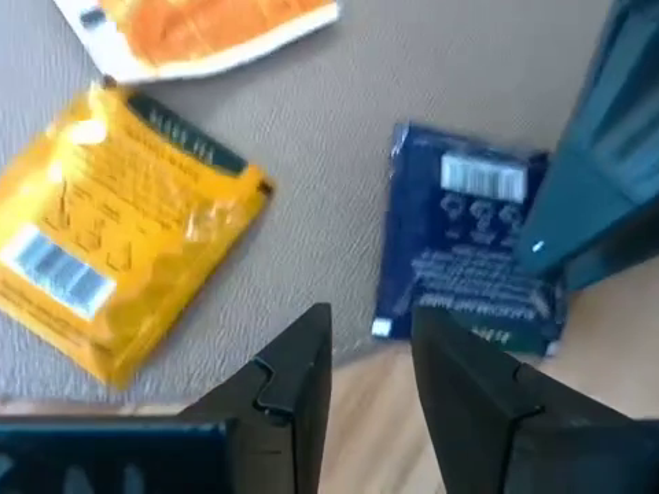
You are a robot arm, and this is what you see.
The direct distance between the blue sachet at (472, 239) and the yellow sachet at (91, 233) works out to 122 millimetres.
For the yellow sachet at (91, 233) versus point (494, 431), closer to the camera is point (494, 431).
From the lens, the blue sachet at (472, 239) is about 151 millimetres away.
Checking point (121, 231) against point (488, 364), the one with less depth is point (488, 364).
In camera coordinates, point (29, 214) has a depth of 133 millimetres.
